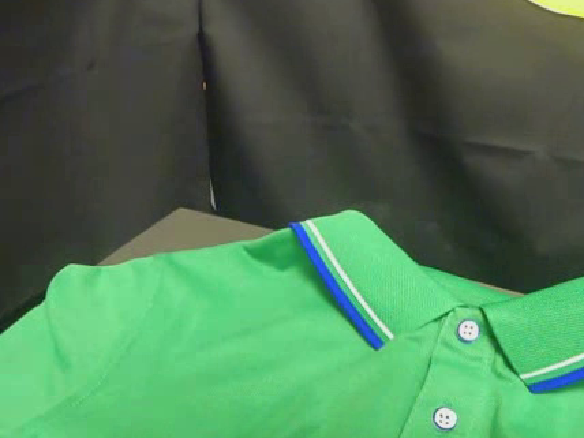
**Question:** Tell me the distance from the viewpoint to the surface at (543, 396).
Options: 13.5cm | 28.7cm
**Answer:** 13.5cm

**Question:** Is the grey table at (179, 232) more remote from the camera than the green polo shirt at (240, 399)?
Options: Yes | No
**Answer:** Yes

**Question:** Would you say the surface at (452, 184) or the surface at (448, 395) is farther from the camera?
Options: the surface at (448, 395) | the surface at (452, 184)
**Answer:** the surface at (452, 184)

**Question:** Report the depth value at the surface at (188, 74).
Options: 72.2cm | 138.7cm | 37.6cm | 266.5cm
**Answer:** 72.2cm

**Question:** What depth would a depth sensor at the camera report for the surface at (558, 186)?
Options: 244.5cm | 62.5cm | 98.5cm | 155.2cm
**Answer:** 62.5cm

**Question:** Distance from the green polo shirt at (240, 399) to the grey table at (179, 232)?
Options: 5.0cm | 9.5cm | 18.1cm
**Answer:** 18.1cm

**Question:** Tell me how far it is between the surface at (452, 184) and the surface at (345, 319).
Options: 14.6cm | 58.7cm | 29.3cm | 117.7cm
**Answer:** 58.7cm

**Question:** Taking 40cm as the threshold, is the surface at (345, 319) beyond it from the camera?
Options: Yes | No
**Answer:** No

